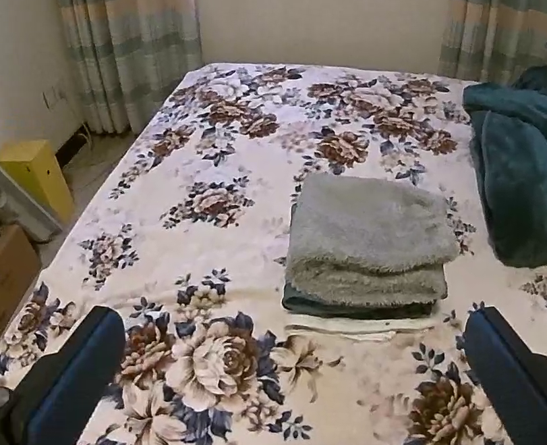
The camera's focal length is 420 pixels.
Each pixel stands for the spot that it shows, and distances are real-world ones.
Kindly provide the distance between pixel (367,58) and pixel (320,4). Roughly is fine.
approx. 34 centimetres
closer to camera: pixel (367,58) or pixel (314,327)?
pixel (314,327)
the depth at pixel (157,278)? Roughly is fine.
approx. 88 centimetres
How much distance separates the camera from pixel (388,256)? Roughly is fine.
approx. 63 centimetres
